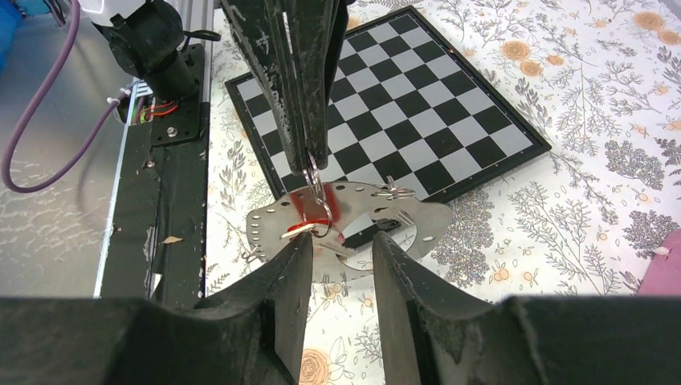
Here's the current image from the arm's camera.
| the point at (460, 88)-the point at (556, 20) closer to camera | the point at (460, 88) |
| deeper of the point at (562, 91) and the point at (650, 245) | the point at (562, 91) |
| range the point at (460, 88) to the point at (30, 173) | 612 mm |
